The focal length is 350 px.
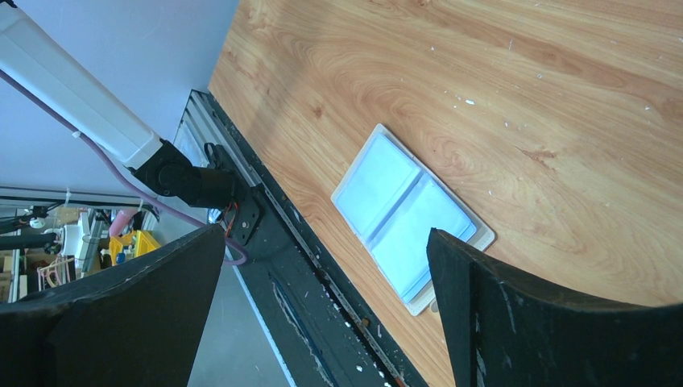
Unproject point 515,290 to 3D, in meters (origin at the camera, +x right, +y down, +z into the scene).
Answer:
(0.041, 0.023, 0.078)

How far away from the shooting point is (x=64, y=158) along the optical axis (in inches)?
26.70

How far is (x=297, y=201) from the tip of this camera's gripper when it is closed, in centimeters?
29.9

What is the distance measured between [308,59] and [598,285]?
394 mm

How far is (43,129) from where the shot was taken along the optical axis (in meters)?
0.629

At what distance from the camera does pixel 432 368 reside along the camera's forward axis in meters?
0.291

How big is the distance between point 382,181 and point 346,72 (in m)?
0.149

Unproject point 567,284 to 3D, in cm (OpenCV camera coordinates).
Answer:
(15.3, 6.2, 22.9)

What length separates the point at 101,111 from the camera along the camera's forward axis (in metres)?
0.395

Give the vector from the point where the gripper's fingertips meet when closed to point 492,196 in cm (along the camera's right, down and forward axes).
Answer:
(12.7, -1.4, 12.1)

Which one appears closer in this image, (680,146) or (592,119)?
(680,146)

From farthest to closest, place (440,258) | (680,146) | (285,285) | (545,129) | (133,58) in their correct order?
(133,58) → (285,285) → (545,129) → (680,146) → (440,258)

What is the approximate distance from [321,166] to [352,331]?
18.8 cm

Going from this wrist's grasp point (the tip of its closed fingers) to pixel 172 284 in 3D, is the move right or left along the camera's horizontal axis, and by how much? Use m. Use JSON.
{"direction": "left", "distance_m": 0.044}

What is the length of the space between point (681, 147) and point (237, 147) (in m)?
0.530

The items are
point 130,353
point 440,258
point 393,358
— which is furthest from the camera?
point 393,358

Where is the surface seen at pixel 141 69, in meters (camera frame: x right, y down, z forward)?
(-0.381, -0.236, 0.663)

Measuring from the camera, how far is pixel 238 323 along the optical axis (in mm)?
513

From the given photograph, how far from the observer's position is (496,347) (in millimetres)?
85

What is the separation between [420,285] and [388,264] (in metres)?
0.038

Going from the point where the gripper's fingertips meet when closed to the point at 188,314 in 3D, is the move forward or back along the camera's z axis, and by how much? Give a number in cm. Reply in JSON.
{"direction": "back", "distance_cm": 3.4}

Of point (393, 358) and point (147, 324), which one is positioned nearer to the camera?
point (147, 324)

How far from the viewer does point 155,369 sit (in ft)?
0.311

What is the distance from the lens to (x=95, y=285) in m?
0.083

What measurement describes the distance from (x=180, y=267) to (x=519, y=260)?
23.3 cm

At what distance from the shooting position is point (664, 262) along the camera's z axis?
19.7cm

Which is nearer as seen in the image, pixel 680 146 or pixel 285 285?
pixel 680 146
